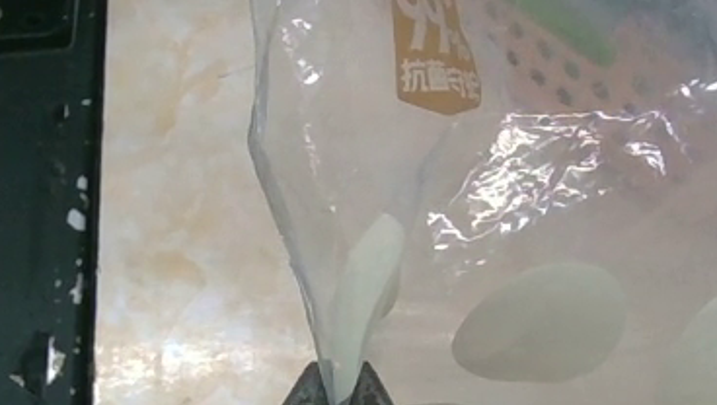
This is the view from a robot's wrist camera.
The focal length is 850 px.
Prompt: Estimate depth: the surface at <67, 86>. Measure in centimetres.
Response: approx. 37.6 centimetres

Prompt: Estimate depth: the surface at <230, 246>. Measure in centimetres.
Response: approx. 32.9 centimetres

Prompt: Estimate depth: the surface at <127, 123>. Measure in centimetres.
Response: approx. 36.5 centimetres

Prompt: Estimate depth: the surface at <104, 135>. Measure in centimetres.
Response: approx. 36.0 centimetres

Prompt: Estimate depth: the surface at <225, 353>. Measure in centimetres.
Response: approx. 30.1 centimetres

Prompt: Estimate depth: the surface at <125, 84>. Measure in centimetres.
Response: approx. 37.9 centimetres

